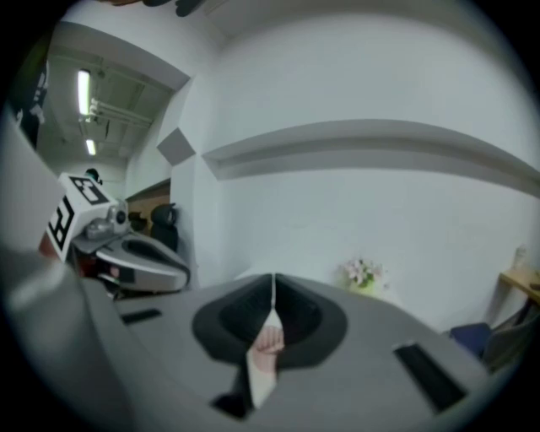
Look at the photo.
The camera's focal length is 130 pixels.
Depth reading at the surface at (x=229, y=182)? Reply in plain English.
Estimated at 819 millimeters.
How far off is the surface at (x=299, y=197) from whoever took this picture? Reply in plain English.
The depth is 630 millimeters.
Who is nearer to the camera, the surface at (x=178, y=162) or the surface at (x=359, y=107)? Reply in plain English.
That's the surface at (x=359, y=107).
